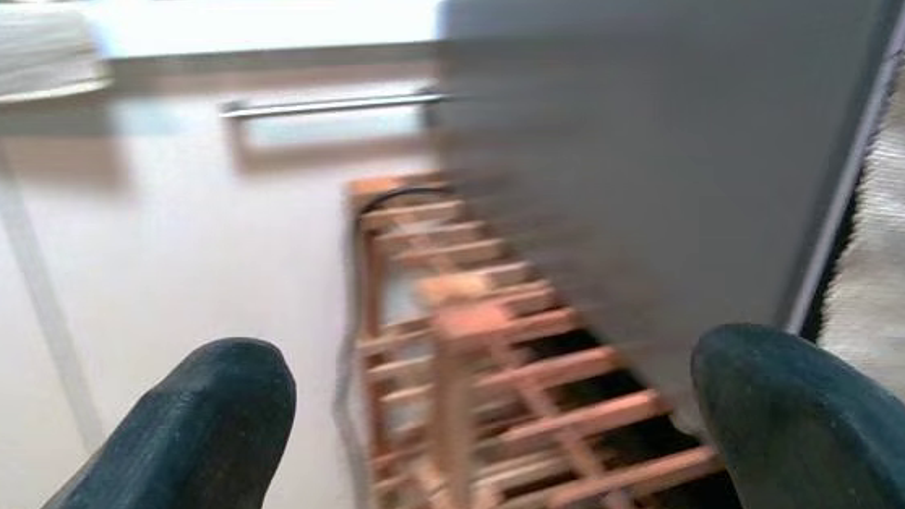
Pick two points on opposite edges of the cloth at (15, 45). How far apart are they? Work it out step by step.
Physical size ≈ 6.6 cm
Edge pixels: (15, 5), (15, 101)
Apparent size = 101 − 5 = 96 px
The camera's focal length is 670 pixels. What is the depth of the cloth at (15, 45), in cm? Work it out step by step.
Distance from the camera = focal length × physical size ÷ apparent size = 670 × 6.6 ÷ 96 = 46.1 cm
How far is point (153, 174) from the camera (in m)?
0.576
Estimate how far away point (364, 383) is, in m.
0.748
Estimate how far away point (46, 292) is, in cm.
59.4
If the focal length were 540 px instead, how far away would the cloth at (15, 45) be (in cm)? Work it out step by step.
Distance from the camera = focal length × physical size ÷ apparent size = 540 × 6.6 ÷ 96 = 37.1 cm
